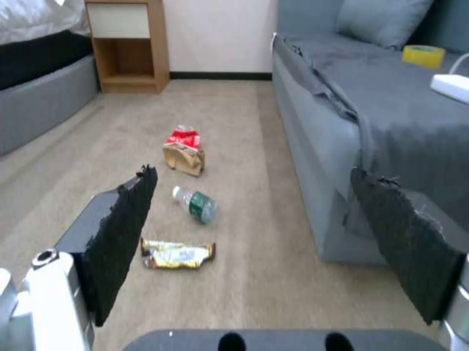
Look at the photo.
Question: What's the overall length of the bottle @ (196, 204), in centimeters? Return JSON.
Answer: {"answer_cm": 16.1}

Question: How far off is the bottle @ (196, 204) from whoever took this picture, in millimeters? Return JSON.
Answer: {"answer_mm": 721}

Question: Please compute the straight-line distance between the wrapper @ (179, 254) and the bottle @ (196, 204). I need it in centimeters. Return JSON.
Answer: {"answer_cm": 13.0}

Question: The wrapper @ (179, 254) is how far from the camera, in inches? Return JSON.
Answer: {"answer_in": 25.1}

